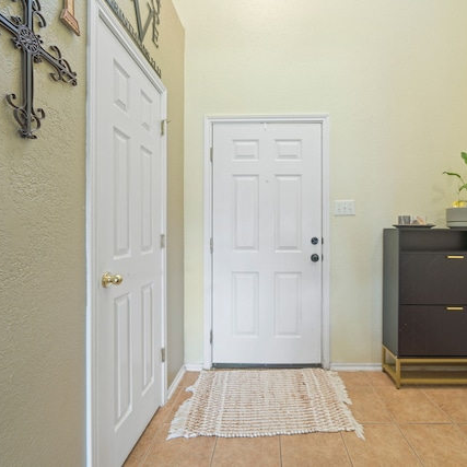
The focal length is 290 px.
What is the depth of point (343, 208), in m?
2.330
